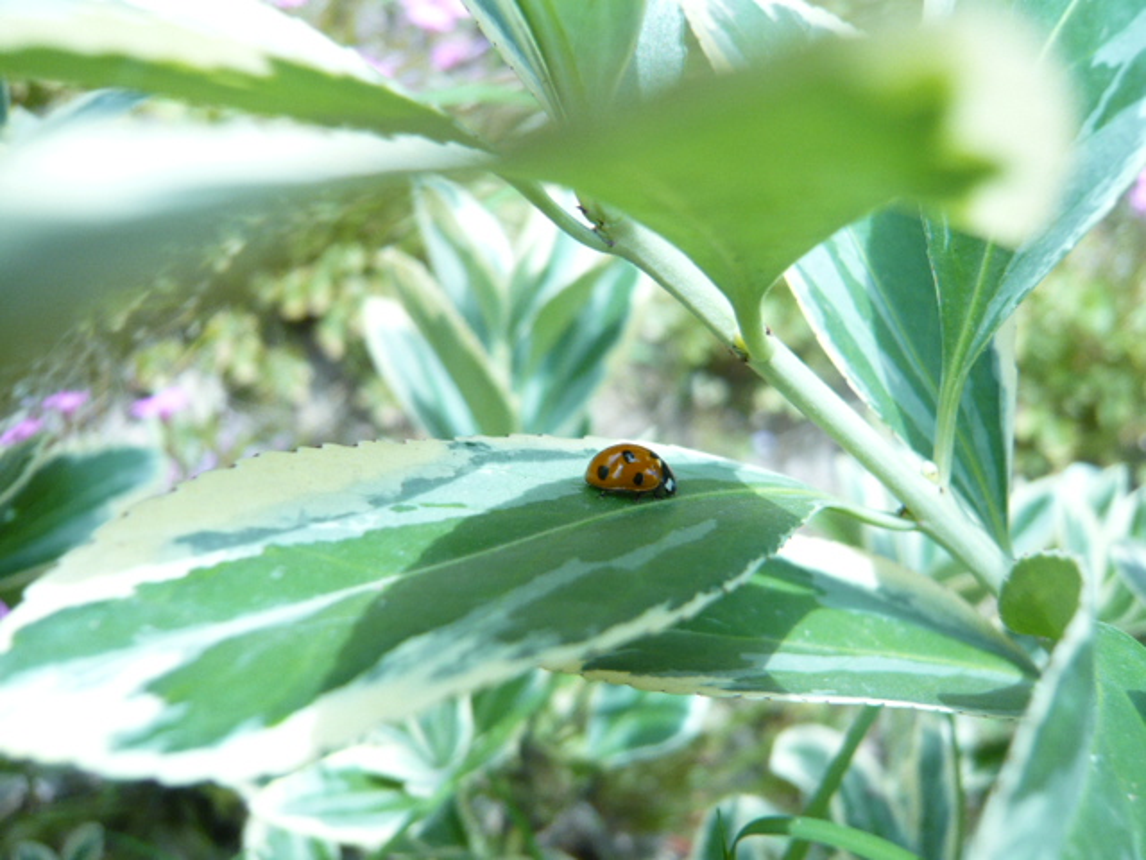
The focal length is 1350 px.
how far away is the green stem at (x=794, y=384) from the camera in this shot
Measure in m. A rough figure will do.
It's about 0.10 meters away.
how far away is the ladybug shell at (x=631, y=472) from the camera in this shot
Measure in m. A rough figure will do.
It's about 0.11 meters away.
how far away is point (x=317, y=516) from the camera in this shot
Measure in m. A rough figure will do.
It's about 0.10 meters away.
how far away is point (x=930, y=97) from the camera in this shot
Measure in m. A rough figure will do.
It's about 0.06 meters away.
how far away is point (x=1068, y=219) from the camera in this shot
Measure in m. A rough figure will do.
It's about 0.11 meters away.
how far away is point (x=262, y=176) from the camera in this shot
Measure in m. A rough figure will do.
It's about 0.06 meters away.
